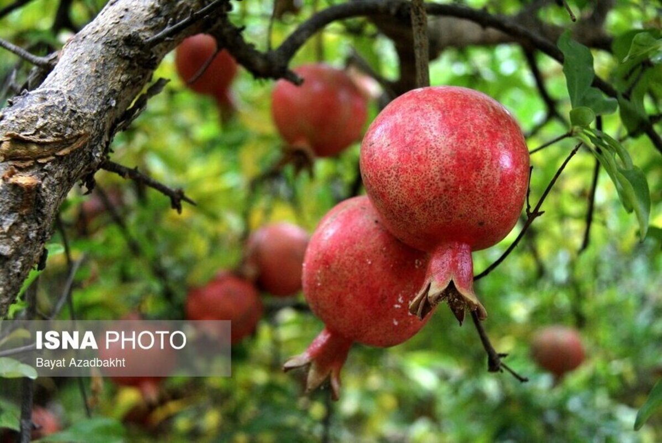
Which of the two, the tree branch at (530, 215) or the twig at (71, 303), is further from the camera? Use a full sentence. Between the tree branch at (530, 215) and the twig at (71, 303), the one lying at greater depth is the twig.
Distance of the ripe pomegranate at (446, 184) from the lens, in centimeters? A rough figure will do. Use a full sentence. The ripe pomegranate at (446, 184) lies at roughly 52 centimeters from the camera.
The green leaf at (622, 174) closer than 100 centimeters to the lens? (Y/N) Y
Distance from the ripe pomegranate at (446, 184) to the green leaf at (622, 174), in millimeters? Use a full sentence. As the crow flies, the green leaf at (622, 174) to the ripe pomegranate at (446, 184) is 100 millimeters.
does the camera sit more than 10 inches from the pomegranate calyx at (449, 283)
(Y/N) Y
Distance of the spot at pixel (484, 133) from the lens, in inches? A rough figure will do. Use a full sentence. The range from the camera to the spot at pixel (484, 133) is 21 inches.
